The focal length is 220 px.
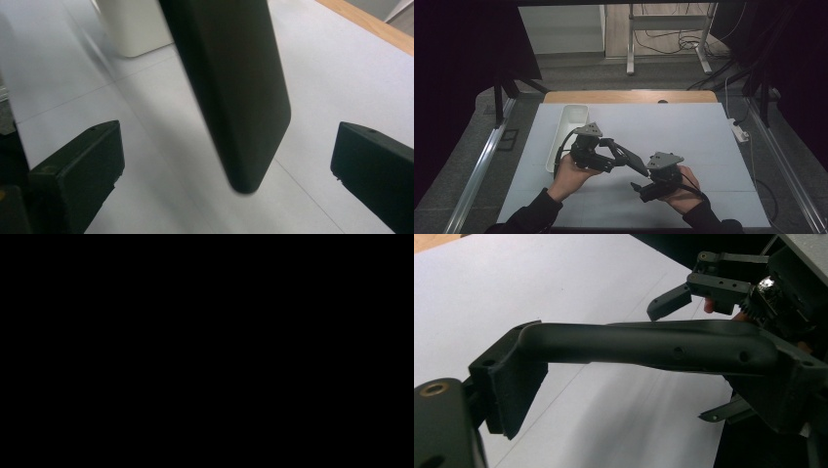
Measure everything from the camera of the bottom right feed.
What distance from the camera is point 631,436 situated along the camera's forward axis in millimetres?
261

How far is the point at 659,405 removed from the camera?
0.970 feet

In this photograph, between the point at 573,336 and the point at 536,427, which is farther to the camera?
the point at 536,427

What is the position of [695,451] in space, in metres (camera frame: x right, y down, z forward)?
(0.092, 0.124, 0.274)

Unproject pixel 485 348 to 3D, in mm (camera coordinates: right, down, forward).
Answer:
(-167, -4, 274)

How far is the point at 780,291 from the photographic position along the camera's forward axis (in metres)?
0.160

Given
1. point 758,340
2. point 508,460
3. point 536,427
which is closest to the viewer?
point 758,340

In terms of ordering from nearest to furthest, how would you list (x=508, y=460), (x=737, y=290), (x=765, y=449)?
(x=737, y=290) → (x=508, y=460) → (x=765, y=449)

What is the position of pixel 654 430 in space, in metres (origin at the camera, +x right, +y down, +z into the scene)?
(0.041, 0.098, 0.274)

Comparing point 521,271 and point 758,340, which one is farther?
point 521,271

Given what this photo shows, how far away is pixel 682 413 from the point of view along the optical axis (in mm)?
298

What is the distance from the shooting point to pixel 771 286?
0.163m

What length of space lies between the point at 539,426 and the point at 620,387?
4.26 inches

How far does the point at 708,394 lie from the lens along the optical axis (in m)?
0.329

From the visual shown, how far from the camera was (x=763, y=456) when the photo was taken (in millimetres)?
276

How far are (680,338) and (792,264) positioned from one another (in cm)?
12.7

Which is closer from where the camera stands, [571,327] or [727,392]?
[571,327]

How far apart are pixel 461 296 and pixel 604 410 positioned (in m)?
0.251

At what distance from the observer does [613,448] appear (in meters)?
0.248

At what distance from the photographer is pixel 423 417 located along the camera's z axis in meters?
0.055

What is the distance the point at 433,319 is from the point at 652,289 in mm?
346

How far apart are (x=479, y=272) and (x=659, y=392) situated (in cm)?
32.3

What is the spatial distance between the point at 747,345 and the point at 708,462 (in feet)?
0.825
